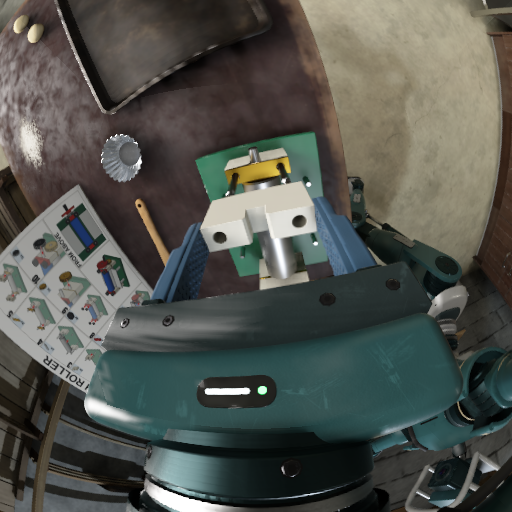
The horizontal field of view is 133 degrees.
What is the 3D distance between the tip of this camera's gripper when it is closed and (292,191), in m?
0.034

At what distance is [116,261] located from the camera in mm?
389

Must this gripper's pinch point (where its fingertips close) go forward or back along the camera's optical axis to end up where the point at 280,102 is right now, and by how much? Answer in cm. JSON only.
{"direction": "forward", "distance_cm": 9.4}

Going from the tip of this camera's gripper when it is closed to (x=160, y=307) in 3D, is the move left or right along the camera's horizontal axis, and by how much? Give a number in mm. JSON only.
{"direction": "left", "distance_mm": 36}

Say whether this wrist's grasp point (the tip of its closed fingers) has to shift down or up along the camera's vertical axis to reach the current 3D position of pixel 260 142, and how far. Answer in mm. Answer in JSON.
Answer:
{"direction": "up", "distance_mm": 128}

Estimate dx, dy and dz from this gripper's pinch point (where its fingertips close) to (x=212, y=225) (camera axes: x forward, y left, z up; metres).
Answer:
(-0.009, 0.030, -0.004)

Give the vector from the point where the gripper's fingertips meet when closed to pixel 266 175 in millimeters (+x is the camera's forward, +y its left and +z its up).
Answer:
(95, -10, 71)

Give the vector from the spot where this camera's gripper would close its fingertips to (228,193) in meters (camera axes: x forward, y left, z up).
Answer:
(0.044, 0.027, 0.033)

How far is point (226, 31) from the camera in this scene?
177 mm

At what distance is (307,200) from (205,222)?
71 mm

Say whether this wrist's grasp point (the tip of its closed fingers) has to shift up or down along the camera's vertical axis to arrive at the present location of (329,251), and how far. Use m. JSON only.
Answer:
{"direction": "down", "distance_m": 0.021}

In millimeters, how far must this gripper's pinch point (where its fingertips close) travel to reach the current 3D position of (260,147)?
171

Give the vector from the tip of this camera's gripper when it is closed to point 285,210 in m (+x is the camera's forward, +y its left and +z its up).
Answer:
(-0.017, -0.017, 0.005)

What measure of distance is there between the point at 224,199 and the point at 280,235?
61mm

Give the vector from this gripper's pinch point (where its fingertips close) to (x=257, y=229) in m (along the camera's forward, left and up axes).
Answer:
(0.008, 0.001, -0.005)

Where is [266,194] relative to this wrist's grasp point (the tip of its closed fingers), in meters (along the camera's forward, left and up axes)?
(0.011, -0.006, 0.023)

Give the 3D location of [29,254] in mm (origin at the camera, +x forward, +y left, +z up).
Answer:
(235, 391, 3)

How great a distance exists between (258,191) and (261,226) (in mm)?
33

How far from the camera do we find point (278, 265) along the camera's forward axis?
0.317 metres

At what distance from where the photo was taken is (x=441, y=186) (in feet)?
3.599
